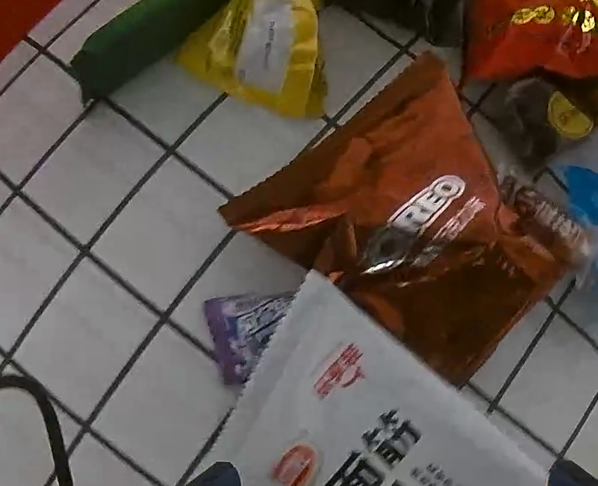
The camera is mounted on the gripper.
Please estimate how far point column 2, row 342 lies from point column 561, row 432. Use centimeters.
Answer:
21.5 centimetres
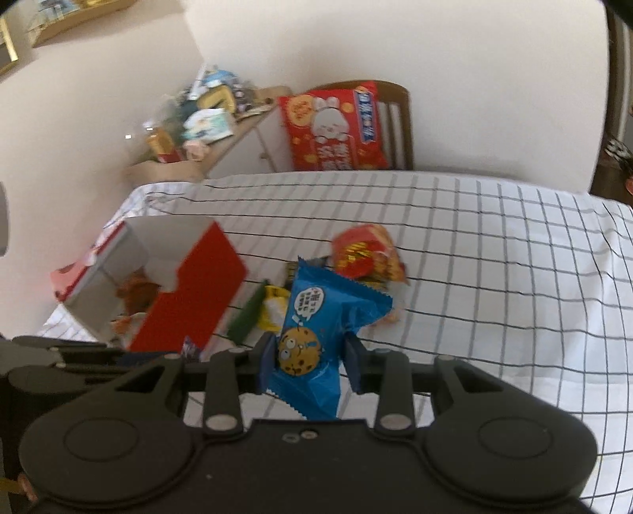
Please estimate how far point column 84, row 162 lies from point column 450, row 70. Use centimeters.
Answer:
121.4 centimetres
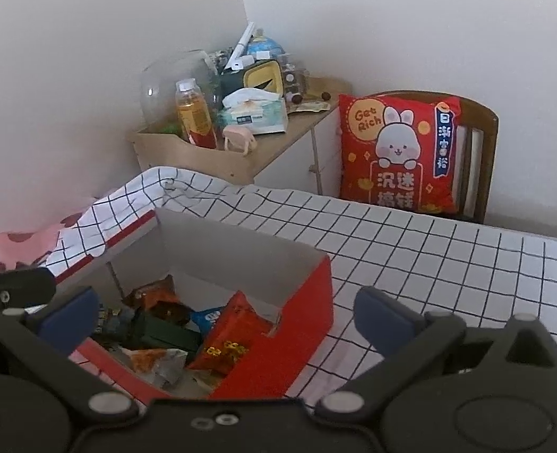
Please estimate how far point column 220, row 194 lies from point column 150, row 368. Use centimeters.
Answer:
44.3 centimetres
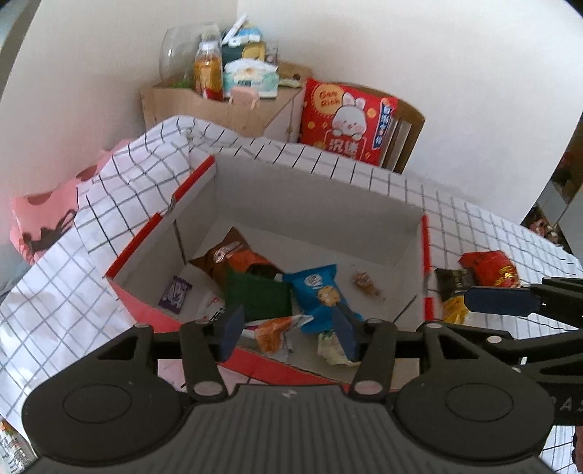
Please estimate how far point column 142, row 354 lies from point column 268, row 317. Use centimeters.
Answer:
19.5 centimetres
